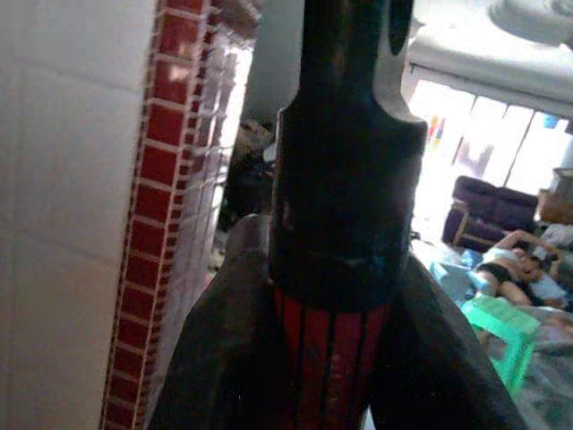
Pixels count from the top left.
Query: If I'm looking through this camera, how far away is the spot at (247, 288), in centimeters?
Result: It's 6.4 centimeters away.
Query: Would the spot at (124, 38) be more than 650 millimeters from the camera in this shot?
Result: no
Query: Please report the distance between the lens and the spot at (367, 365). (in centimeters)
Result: Looks like 6.2 centimeters.
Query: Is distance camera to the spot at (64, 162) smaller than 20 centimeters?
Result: no
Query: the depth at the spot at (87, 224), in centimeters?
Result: 48.1 centimeters, roughly.
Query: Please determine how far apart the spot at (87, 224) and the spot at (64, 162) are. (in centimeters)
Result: roughly 8.3 centimeters
